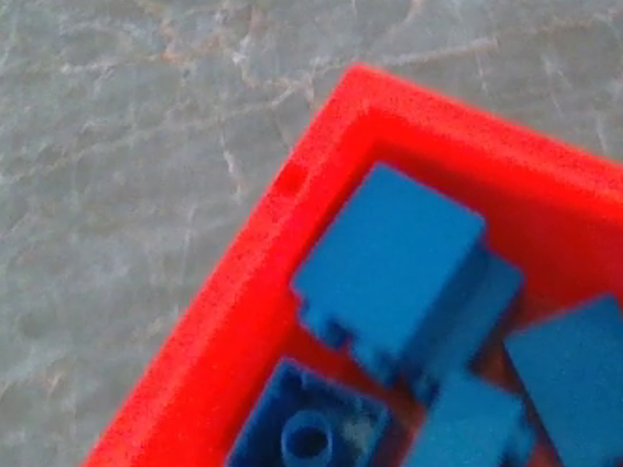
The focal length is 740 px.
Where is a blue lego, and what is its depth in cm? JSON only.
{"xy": [603, 400], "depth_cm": 18.0}
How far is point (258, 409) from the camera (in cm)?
18.4
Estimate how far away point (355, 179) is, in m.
0.183
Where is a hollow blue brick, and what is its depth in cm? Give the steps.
Position in the image: (402, 284)
Edges: (354, 357), (463, 207)
Size in pixels = sqrt((463 - 354)^2 + (357 - 207)^2) = 185 px
Actual size: about 4.3 cm
Distance = focal length * actual size / size in pixels = 740 * 4.3 / 185 = 17.2 cm
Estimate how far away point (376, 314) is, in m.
0.167
